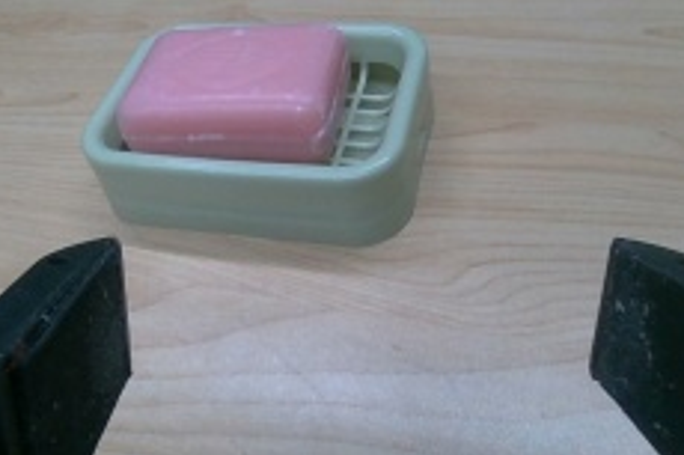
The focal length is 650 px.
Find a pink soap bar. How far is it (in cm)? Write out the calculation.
Position in the image: (236, 87)
Edge pixels: (126, 93), (343, 93)
Span in pixels = 343 - 126 = 217 px
True span ≈ 7.8 cm
Distance from the camera = focal length * true span / span in pixels = 650 * 7.8 / 217 = 23.4 cm
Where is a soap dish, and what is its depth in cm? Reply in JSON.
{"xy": [337, 200], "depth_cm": 21.1}
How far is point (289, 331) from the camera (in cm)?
21.0
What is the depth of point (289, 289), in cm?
22.1
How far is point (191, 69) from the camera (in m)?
0.232
